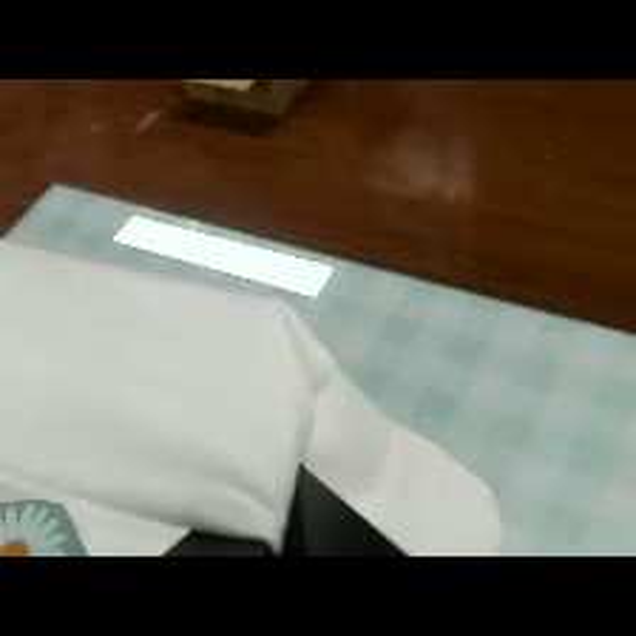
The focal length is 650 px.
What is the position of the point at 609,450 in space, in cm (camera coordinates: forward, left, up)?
(60.7, -31.0, -9.0)

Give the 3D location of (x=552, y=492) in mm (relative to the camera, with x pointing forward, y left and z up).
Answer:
(598, -253, -128)

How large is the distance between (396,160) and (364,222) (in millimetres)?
117

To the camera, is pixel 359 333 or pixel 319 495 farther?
pixel 359 333

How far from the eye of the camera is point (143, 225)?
85.7cm

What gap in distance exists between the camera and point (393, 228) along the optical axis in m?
0.794

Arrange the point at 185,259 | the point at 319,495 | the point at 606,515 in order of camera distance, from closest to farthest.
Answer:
the point at 319,495 → the point at 606,515 → the point at 185,259

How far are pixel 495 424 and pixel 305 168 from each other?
43.8 centimetres

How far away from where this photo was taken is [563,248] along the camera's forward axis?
2.394ft

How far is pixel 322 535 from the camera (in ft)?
0.477

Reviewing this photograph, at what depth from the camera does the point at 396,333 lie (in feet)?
2.341

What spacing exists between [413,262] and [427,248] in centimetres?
2.6

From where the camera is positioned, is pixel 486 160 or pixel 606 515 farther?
pixel 486 160

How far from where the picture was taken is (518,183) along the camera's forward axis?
2.610ft

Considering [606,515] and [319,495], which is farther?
[606,515]

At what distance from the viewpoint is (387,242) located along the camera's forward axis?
78.2cm

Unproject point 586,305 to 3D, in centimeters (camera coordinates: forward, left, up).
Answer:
(68.5, -32.6, 5.1)

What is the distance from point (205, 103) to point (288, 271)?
39.8cm

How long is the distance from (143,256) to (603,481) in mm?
570

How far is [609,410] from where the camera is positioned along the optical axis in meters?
0.629

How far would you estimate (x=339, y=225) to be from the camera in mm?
812

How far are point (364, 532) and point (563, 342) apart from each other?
59.8cm

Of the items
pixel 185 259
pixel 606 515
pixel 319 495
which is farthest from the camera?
pixel 185 259
